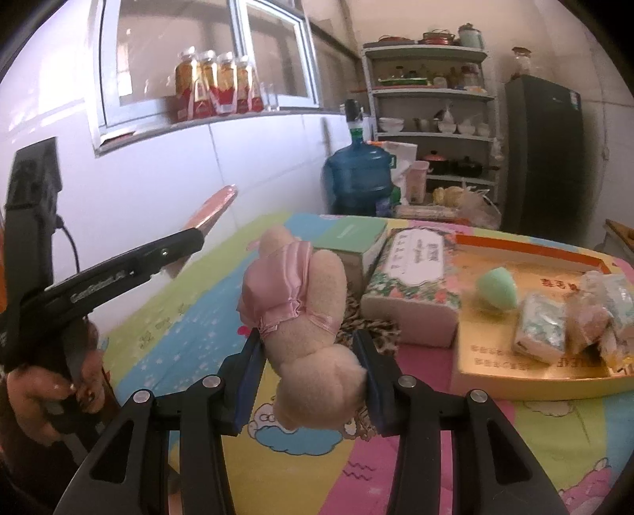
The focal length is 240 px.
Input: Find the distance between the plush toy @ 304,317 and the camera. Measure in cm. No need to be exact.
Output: 10
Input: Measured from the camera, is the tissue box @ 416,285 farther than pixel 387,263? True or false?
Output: false
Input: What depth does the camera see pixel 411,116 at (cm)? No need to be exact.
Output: 165
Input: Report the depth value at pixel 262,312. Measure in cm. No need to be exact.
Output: 10
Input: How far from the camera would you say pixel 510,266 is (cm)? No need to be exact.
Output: 26
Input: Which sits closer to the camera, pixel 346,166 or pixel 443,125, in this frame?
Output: pixel 346,166
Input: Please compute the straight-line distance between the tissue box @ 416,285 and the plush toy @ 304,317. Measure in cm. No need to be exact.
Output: 13
